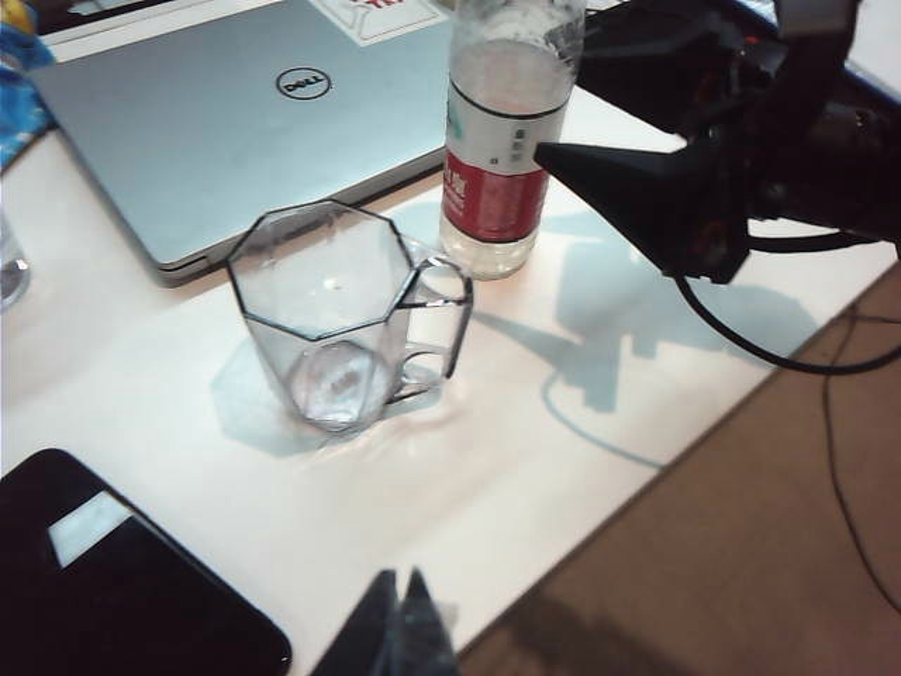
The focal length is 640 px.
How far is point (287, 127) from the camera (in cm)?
45.1
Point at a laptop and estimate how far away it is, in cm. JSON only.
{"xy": [211, 126], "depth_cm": 44.5}
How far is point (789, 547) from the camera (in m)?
1.19
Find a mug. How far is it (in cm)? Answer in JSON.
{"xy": [330, 285], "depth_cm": 32.5}
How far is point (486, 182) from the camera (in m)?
0.34
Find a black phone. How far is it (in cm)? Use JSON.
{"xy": [104, 597], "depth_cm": 27.8}
